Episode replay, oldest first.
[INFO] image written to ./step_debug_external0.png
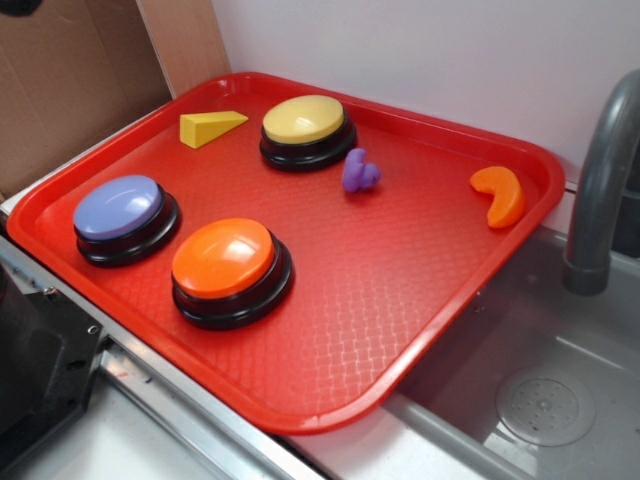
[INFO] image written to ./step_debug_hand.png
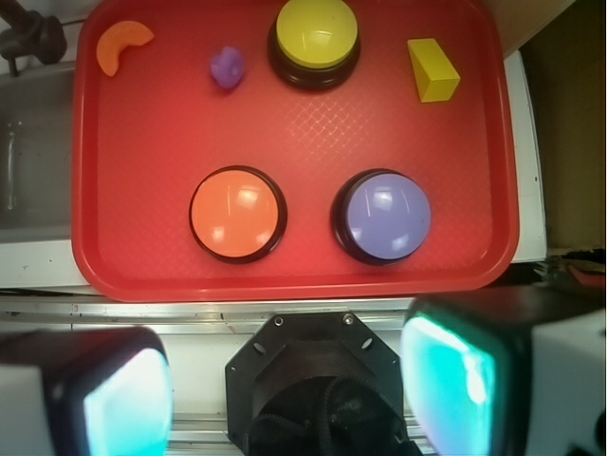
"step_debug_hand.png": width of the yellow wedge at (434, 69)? 3 cm
